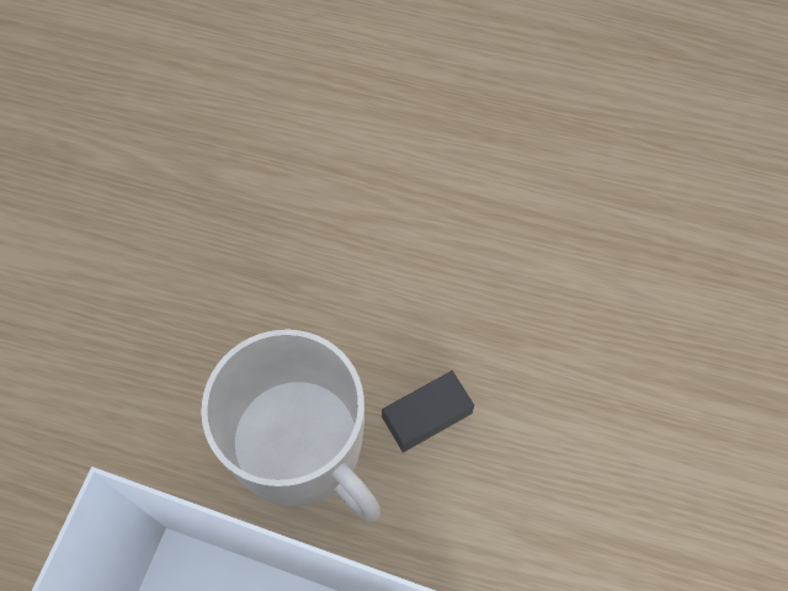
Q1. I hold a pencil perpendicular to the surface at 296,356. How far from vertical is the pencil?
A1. Approximately 87 degrees

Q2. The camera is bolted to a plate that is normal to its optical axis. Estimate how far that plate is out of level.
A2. Approximately 24 degrees

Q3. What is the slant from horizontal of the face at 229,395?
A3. Approximately 87 degrees

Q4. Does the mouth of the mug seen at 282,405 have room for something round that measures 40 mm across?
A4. Yes

